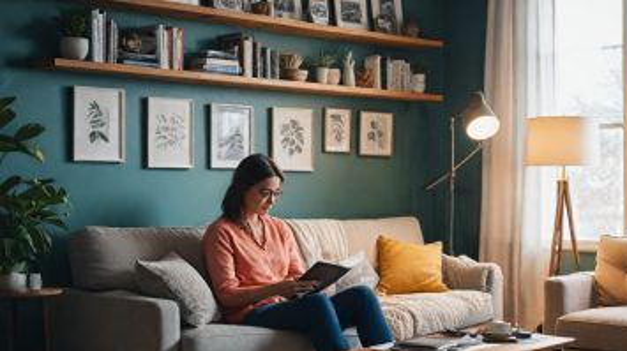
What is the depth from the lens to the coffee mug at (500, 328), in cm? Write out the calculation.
Edge pixels: (485, 328), (512, 327)
Physical size across the view ≈ 10.4 cm
Size in pixels = √((512 − 485)² + (328 − 327)²) = 27 px
Focal length ≈ 1040 px
Distance from the camera = focal length × physical size ÷ size in pixels = 1040 × 10.4 ÷ 27 = 400.6 cm
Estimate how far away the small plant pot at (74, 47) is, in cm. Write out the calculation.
Edge pixels: (59, 48), (89, 48)
Physical size across the view ≈ 13.6 cm
Size in pixels = 89 − 59 = 30 px
Distance from the camera = focal length × physical size ÷ size in pixels = 1040 × 13.6 ÷ 30 = 471.5 cm
